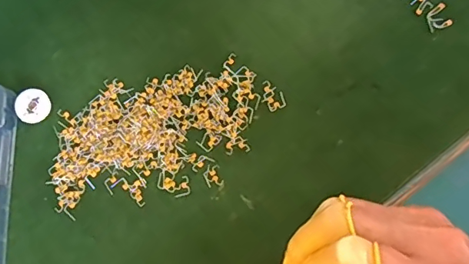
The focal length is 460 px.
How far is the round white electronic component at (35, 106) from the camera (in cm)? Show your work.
Edge pixels: (14, 106), (52, 106)
Physical size ≈ 2.6 cm
Apparent size = 52 − 14 = 38 px
Depth = focal length × physical size ÷ apparent size = 460 × 2.6 ÷ 38 = 31.5 cm
